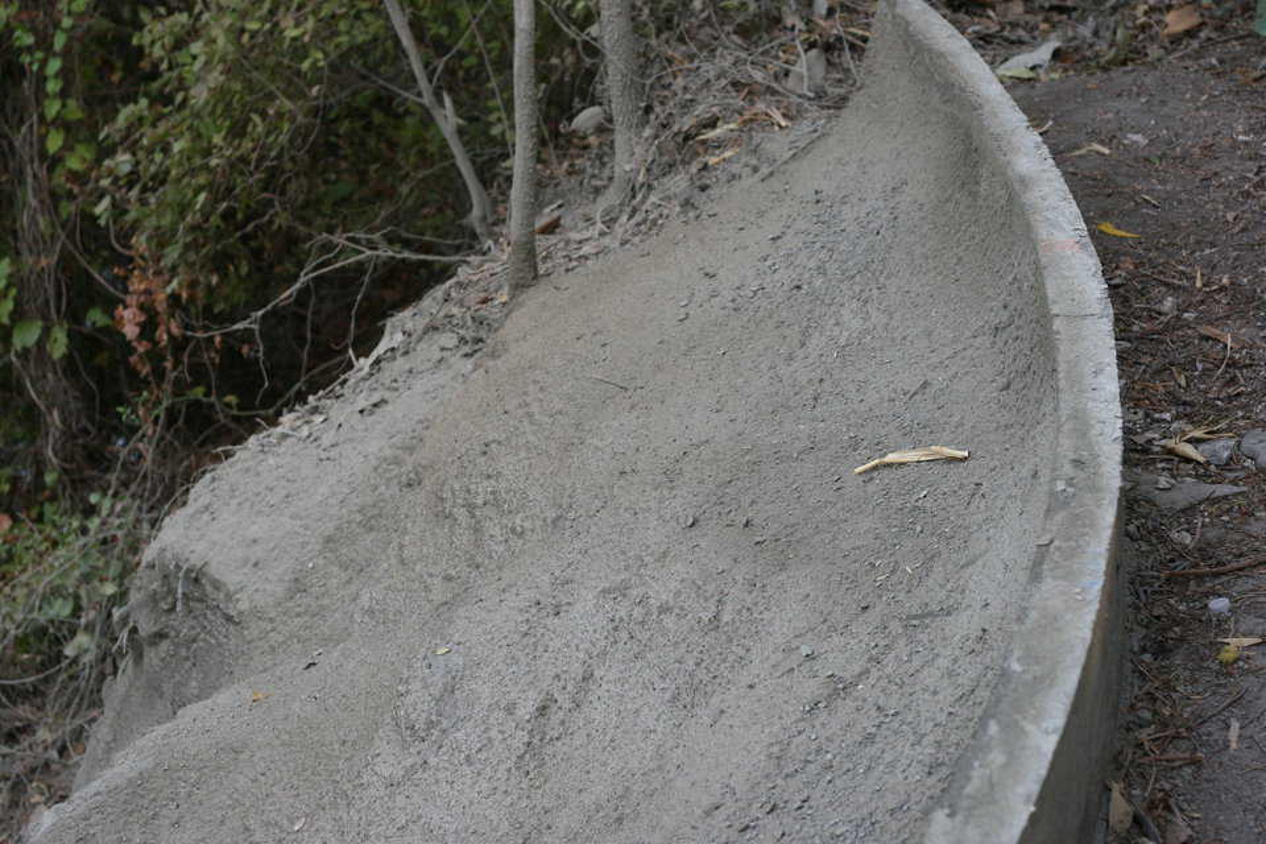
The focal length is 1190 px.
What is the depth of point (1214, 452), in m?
2.58
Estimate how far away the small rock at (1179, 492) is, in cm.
251.8
